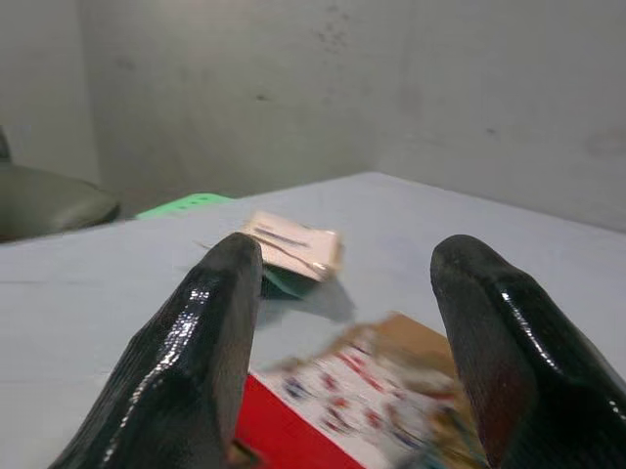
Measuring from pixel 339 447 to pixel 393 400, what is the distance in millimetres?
53

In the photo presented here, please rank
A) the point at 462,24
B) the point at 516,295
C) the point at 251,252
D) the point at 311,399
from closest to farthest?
1. the point at 516,295
2. the point at 251,252
3. the point at 311,399
4. the point at 462,24

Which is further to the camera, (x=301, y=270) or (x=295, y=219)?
(x=295, y=219)

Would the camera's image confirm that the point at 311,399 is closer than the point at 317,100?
Yes

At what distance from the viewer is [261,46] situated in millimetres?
952

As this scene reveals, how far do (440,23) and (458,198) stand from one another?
0.358 metres

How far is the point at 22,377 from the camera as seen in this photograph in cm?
22.6

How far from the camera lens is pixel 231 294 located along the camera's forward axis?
7.1 cm

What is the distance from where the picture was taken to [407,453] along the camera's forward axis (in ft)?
0.662

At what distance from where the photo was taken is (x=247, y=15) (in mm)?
957

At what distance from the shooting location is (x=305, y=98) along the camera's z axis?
91.5cm

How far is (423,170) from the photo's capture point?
2.750ft

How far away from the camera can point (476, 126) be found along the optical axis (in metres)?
0.811

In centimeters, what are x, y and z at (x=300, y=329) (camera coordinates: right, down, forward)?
(-1.0, 7.3, 29.5)

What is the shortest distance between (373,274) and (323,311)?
9.2 cm

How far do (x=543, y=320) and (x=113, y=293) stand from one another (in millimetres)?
318

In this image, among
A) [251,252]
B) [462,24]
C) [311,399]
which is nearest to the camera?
[251,252]

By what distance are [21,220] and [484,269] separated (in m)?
1.090

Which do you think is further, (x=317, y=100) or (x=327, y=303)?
(x=317, y=100)

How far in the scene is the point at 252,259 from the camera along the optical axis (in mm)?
92

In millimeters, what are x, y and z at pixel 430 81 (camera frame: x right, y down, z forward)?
(241, -309, 813)

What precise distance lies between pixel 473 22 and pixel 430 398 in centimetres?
80.7

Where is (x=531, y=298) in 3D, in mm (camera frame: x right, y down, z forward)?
(37, 12, 68)
